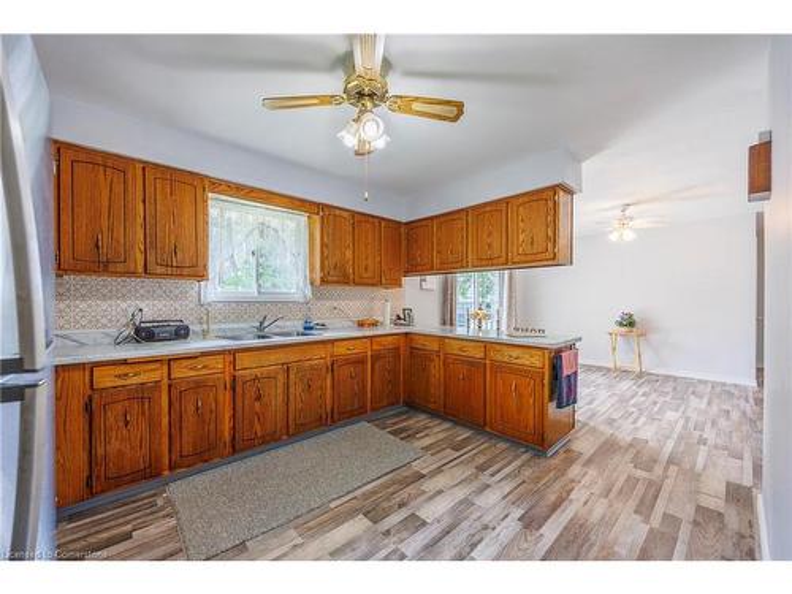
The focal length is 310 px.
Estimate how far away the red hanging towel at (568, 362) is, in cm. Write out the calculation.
Endpoints: (569, 349), (570, 374)
Physical size: about 19.9 cm
Apparent size = sqrt((570 - 569)^2 + (374 - 349)^2) = 25 px
Distance from the camera = focal length * physical size / apparent size = 310 * 19.9 / 25 = 246.8 cm
